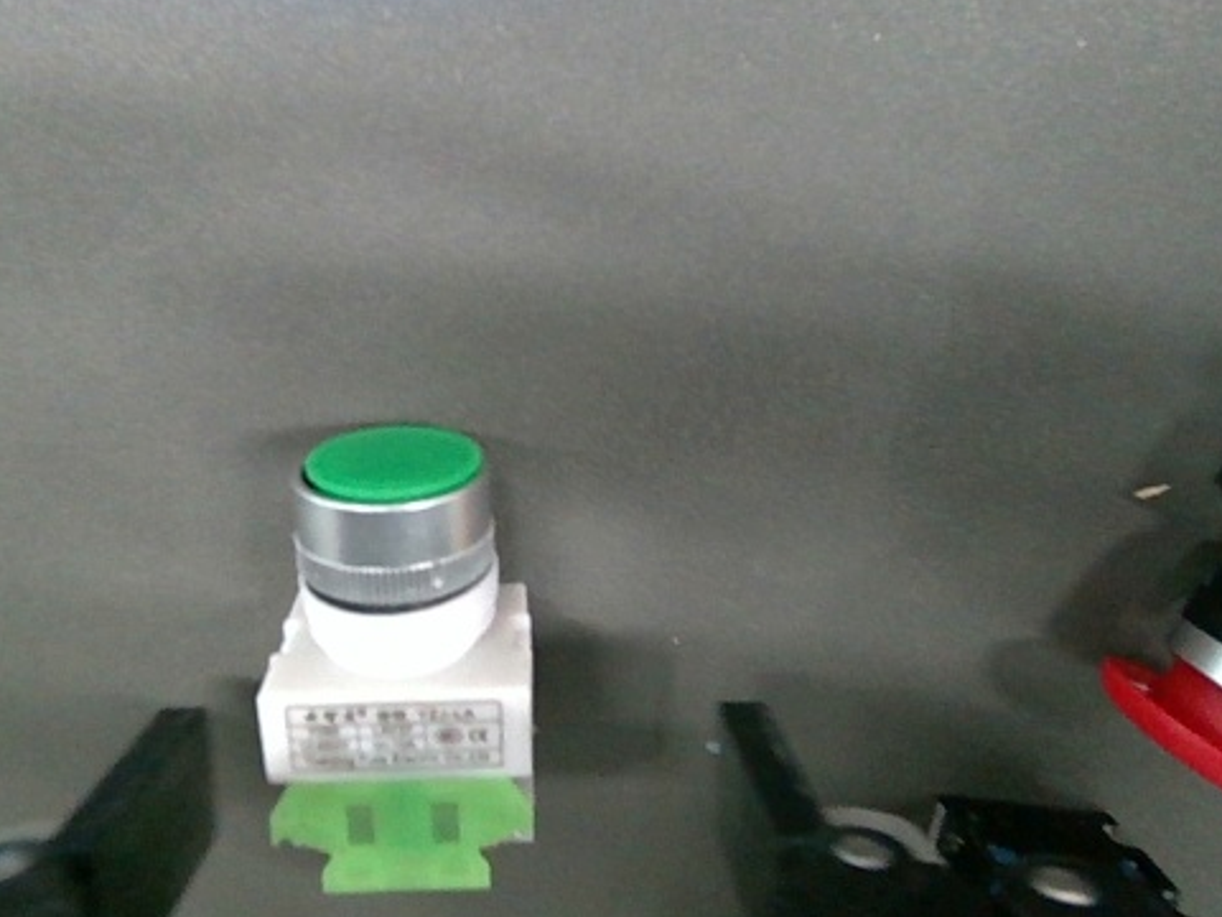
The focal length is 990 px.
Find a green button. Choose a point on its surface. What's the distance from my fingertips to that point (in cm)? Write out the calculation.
Where the fingertips would meet: at (467, 781), depth: about 16.4 cm
Green button: at (378, 462), depth: about 13.4 cm
Forward = object depth - fingertip depth = 13.4 - 16.4 = -3.0 cm
Right of the fingertips: about -1.0 cm
Down from the fingertips: about -5.5 cm
Distance = sqrt(forward^2 + right^2 + down^2) = sqrt((-3.0)^2 + (-1.0)^2 + (-5.5)^2) = 6.3 cm
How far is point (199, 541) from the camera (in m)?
0.153
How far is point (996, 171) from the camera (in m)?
0.138
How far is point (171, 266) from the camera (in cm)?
13.9
